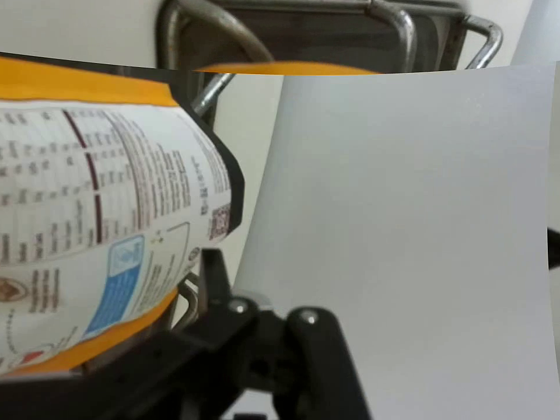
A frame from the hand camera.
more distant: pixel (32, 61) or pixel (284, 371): Pixel (32, 61)
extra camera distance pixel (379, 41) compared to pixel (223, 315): 12.2 cm
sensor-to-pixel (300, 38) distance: 20.7 cm
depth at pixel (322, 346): 8.8 cm
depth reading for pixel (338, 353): 8.6 cm
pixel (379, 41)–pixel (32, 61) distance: 16.9 cm
